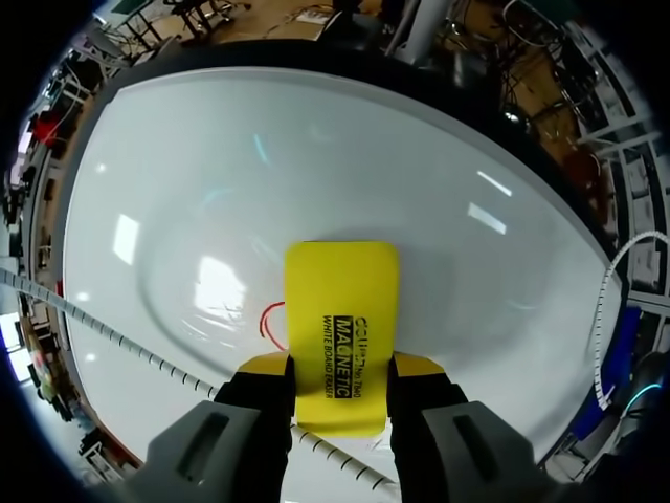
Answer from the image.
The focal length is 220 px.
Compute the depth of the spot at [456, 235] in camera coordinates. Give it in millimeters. 117 millimeters.
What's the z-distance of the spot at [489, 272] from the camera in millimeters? The depth is 117 millimeters.
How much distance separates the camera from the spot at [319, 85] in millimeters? Maybe 113 millimeters.
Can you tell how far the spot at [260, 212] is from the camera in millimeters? About 116 millimeters.
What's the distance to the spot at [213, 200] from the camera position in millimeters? Maybe 116 millimeters.
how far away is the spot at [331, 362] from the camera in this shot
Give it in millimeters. It's 88 millimeters away.
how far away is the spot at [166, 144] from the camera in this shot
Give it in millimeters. Somewhere near 114 millimeters.
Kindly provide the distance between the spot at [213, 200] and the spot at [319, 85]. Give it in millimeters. They're about 101 millimeters apart.
